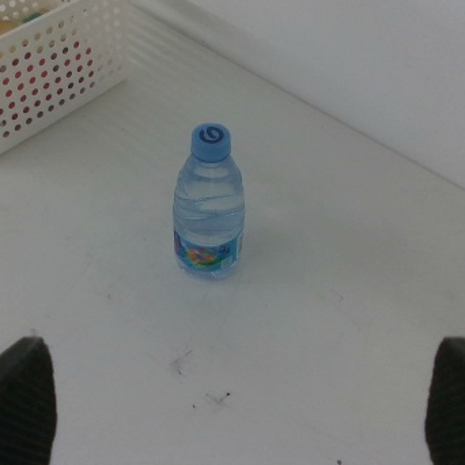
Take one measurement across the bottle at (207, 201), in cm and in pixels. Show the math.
Physical span ≈ 5.8 cm
Edges: (174, 201), (244, 201)
Apparent span = 244 - 174 = 70 px
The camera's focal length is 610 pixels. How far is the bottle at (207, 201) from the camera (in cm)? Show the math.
Depth = focal length · physical span / apparent span = 610 · 5.8 / 70 = 50.5 cm
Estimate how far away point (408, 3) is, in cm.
60.2
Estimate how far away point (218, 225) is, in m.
0.521
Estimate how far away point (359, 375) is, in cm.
53.3
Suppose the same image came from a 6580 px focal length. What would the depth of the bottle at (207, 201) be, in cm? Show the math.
Depth = focal length · physical span / apparent span = 6580 · 5.8 / 70 = 545.2 cm
